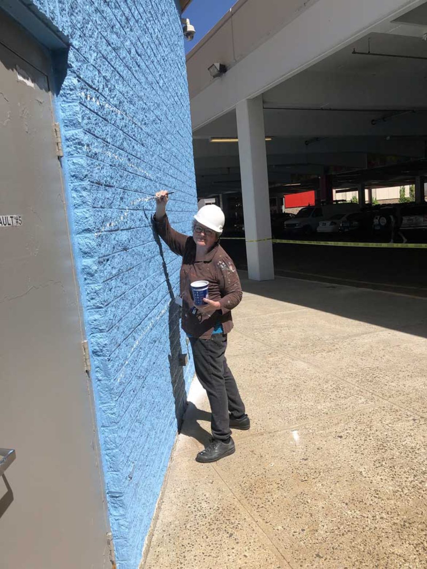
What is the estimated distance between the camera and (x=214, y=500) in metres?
2.92

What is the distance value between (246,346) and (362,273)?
751 cm

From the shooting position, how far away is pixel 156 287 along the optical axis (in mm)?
3371

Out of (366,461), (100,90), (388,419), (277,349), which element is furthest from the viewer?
(277,349)

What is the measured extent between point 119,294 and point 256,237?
9.23 m

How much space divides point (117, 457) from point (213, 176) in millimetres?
33306

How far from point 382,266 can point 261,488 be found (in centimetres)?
1196

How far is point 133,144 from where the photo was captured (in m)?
2.83

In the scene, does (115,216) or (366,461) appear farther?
(366,461)

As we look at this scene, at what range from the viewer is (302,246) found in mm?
24625

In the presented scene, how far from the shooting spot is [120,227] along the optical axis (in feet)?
8.16

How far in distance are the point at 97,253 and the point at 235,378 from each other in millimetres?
3234

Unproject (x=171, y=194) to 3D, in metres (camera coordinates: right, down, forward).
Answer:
(-0.42, -0.89, 4.30)

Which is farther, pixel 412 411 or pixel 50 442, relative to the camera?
pixel 412 411

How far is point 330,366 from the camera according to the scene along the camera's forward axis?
5121 mm

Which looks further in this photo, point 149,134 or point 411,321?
point 411,321

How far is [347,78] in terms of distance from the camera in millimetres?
11883

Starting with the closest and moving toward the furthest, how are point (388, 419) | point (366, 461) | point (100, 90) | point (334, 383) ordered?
point (100, 90)
point (366, 461)
point (388, 419)
point (334, 383)

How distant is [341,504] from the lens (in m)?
2.77

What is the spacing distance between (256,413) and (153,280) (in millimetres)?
1734

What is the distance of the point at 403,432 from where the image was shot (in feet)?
11.7

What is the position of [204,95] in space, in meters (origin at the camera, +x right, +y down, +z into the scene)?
(-0.26, -5.68, 13.13)

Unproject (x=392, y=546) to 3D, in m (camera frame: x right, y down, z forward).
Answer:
(0.99, 1.45, 2.42)
